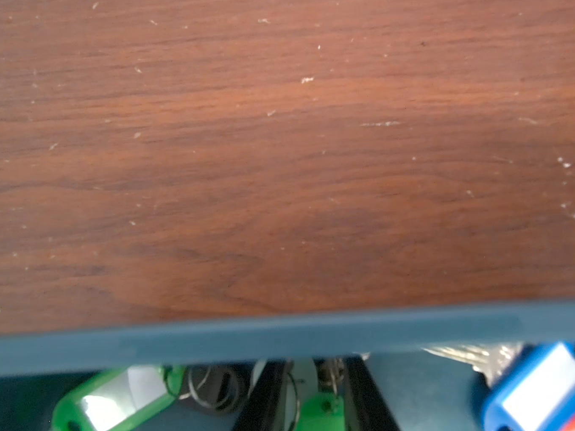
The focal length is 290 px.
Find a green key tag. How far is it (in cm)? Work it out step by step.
Pixel: (123, 396)
Edge pixels: (61, 399), (176, 399)
Size in pixels = 176 - 61 = 115 px
Physical size ≈ 4.0 cm
Depth = focal length · physical size / size in pixels = 290 · 4.0 / 115 = 10.1 cm
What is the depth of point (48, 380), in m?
0.11
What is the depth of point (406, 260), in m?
0.11
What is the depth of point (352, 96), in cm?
12.2
